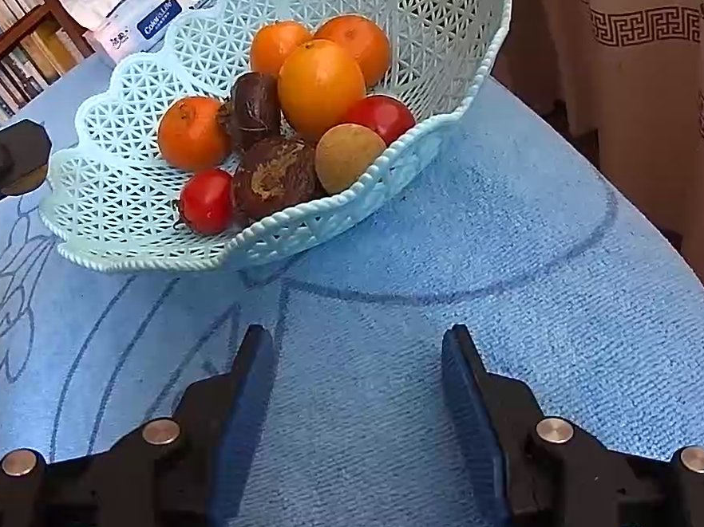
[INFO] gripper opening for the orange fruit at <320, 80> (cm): 3.6
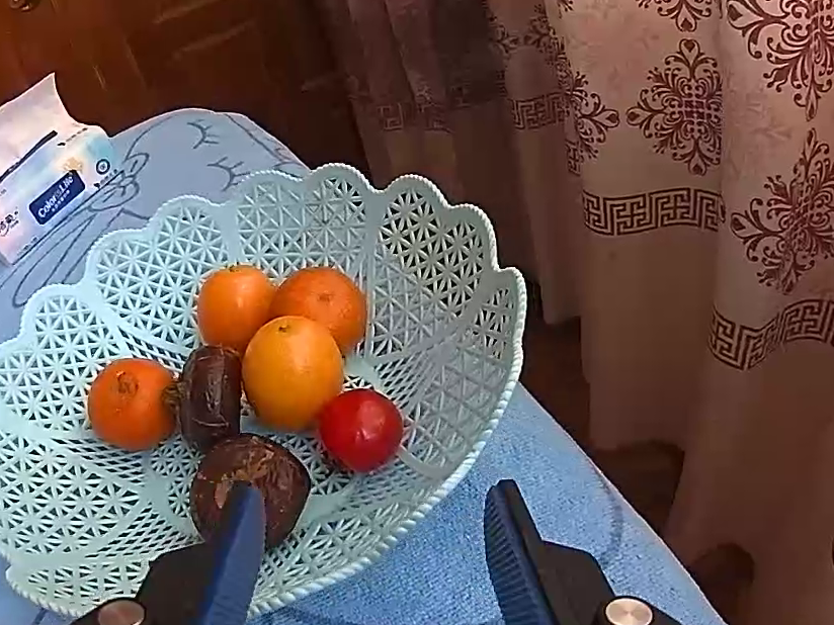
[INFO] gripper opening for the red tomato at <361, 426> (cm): 2.8
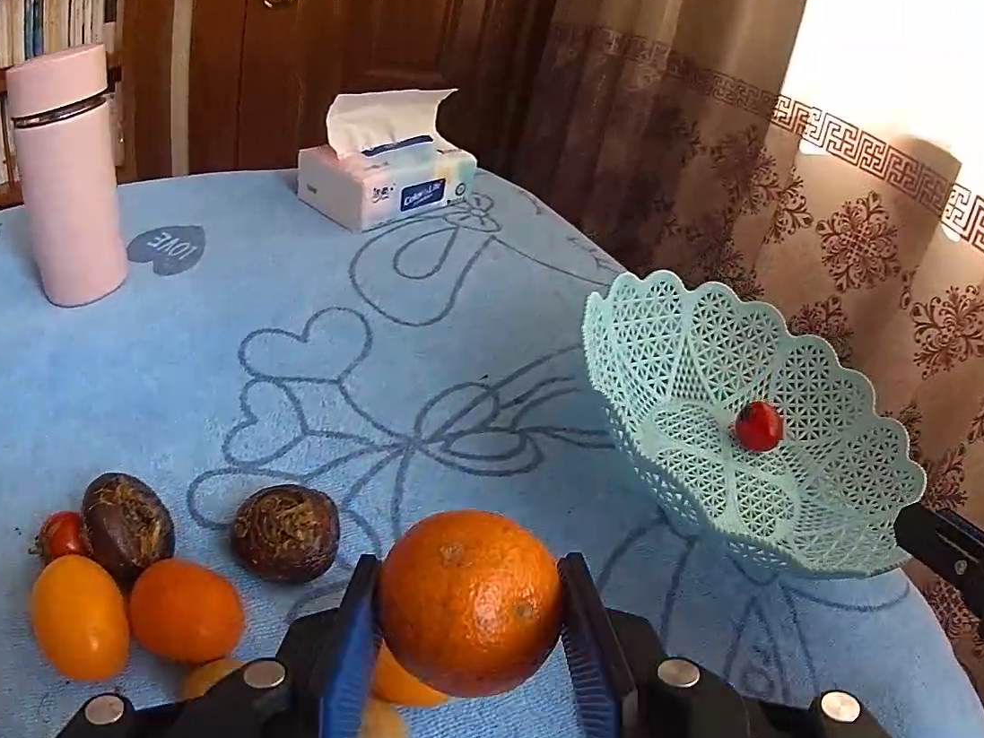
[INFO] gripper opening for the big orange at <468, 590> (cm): 3.4
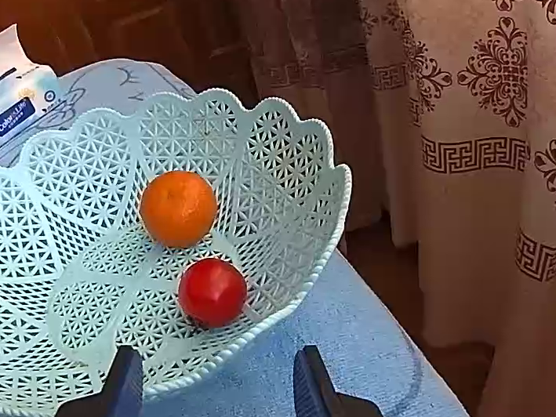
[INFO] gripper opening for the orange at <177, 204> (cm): 3.8
